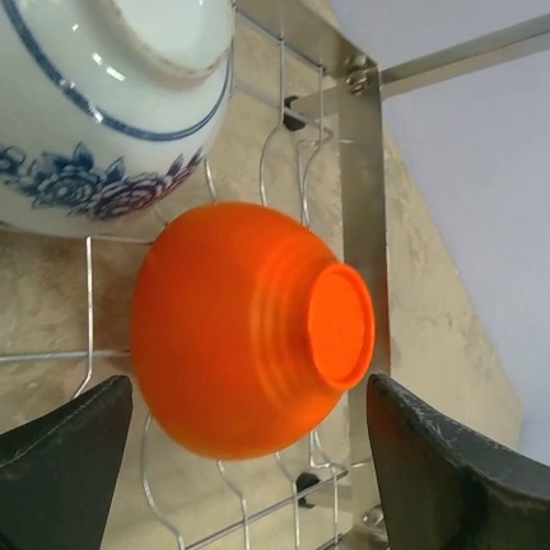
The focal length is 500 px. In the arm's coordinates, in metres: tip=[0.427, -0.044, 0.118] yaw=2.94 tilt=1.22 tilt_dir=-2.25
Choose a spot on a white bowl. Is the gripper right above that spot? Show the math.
White bowl: pixel (59, 110)
Where the gripper would land: (160, 384)
Error right in the picture ≈ -0.058 m
Error up in the picture ≈ 0.066 m
Picture right, in the arm's axes = (cos(yaw), sin(yaw)) = (cos(2.94), sin(2.94)) = (-0.980, 0.200)
Picture up, in the arm's axes = (-sin(yaw), cos(yaw)) = (-0.200, -0.980)
Move = error right · picture right + error up · picture up = -0.058 · (-0.980, 0.200) + 0.066 · (-0.200, -0.980) = (0.044, -0.076) m
Goal = tip + move = (0.427, -0.044) + (0.044, -0.076) = (0.471, -0.120) m
Length of the move = √(0.044² + (-0.076)²) = 0.088 m
Lined up (within 0.02 m)? 0.088 ≥ 0.02, so no
